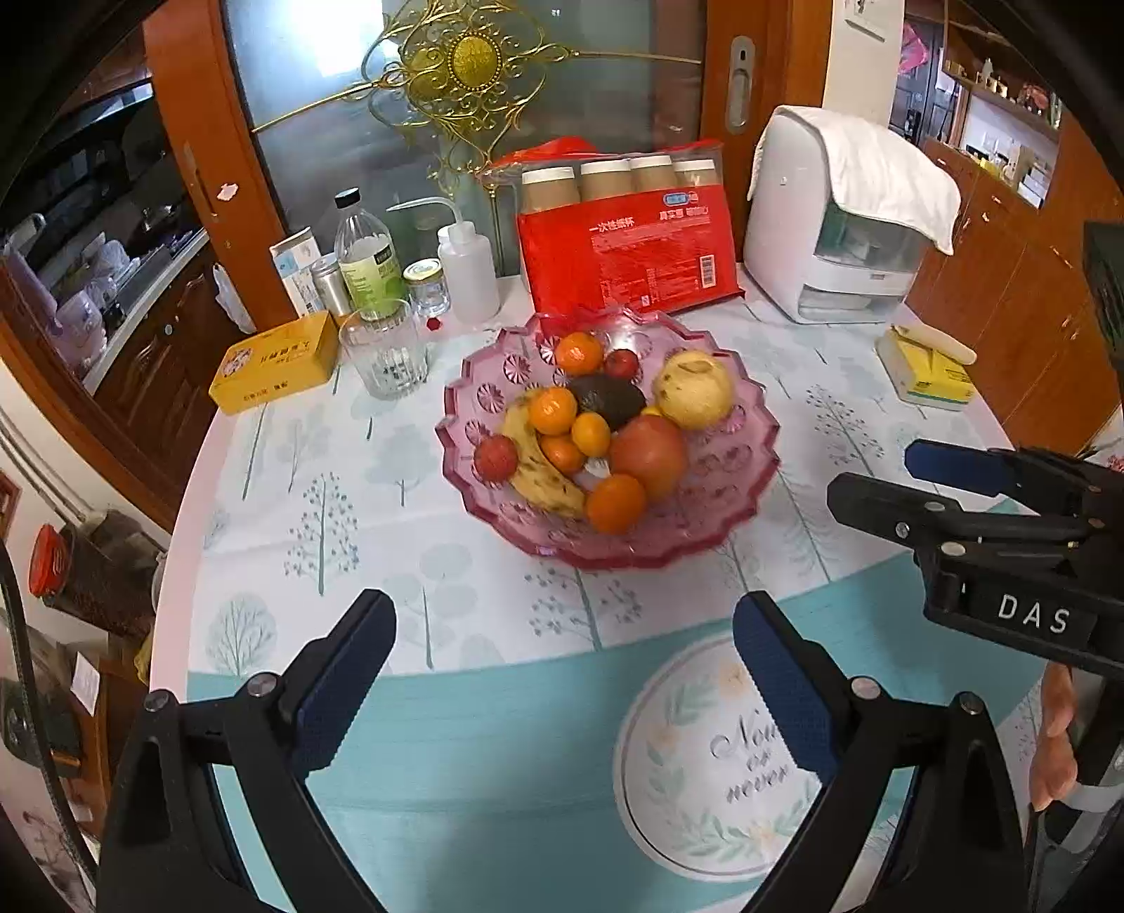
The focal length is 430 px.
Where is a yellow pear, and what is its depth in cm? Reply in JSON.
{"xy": [695, 390], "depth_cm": 32.0}
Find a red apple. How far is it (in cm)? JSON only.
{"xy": [647, 453], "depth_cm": 32.1}
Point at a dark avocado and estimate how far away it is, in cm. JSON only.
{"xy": [605, 400], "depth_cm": 36.8}
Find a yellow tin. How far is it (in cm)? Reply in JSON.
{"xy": [275, 371], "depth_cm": 44.1}
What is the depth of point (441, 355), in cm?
48.7
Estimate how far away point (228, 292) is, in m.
1.216
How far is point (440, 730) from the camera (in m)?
0.267
